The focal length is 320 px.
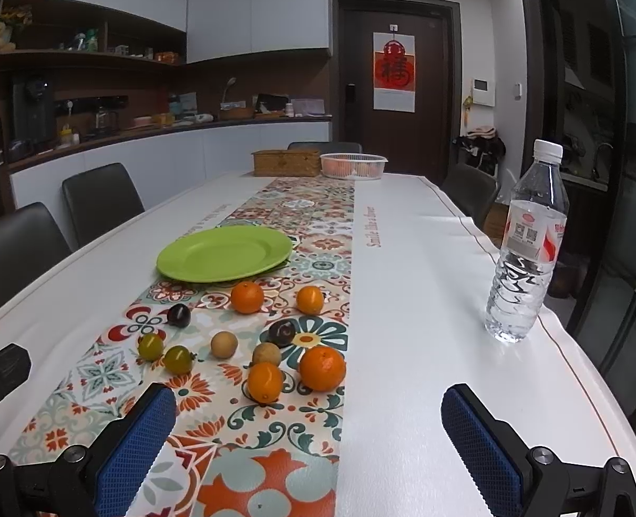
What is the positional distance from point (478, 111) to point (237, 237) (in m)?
2.314

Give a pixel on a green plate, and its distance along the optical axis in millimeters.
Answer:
(224, 254), 523 millimeters

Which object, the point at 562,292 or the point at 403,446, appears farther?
the point at 562,292

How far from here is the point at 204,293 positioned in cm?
41.5

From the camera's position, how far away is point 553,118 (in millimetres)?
1453

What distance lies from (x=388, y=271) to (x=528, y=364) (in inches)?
9.74

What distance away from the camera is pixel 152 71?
187.9 centimetres

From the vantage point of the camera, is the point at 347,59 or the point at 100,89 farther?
the point at 347,59

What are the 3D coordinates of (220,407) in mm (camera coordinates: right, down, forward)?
(-82, 124, 242)

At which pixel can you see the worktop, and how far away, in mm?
[410, 295], 416 mm

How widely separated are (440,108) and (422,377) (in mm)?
2568

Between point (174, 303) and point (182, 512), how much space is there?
28.2cm

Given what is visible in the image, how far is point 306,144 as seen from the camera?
1.507 m

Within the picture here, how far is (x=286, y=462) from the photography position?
0.644ft

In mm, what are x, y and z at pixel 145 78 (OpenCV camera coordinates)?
(-1241, -1361, 1871)

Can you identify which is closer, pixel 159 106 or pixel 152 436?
pixel 152 436

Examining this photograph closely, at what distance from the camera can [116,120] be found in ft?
5.030

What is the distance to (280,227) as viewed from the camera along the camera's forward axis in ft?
2.153

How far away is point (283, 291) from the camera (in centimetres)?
42.3
